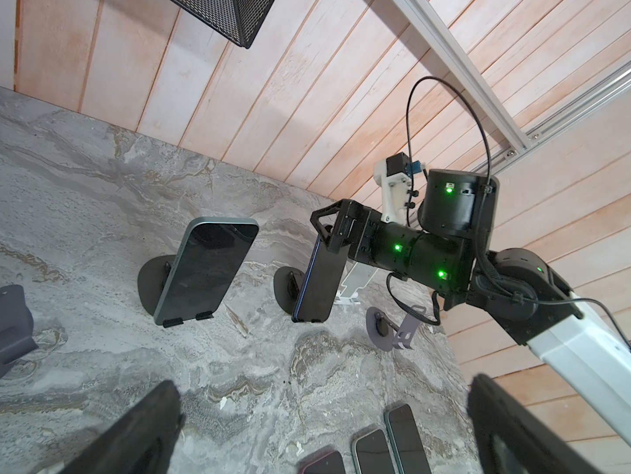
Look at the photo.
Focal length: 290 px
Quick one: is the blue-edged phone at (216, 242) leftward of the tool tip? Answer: Yes.
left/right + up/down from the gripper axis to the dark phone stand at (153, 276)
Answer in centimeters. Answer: The sideways and vertical offset from the gripper's axis to the dark phone stand at (153, 276) is 20.8 centimeters to the left and 12.9 centimeters down.
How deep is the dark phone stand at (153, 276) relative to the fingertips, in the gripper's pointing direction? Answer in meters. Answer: The dark phone stand at (153, 276) is 0.242 meters ahead.
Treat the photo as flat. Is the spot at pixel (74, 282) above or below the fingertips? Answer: The spot at pixel (74, 282) appears above the fingertips in the photo.
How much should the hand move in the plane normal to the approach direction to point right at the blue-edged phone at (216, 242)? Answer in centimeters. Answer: The alignment correction needed for the blue-edged phone at (216, 242) in the gripper's own frame is 9.9 centimeters to the left and 5.1 centimeters down.
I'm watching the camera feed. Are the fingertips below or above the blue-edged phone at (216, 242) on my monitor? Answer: The fingertips appear below the blue-edged phone at (216, 242) in the 2D image.
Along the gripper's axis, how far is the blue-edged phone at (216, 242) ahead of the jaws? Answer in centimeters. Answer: Something like 18.5 centimeters.
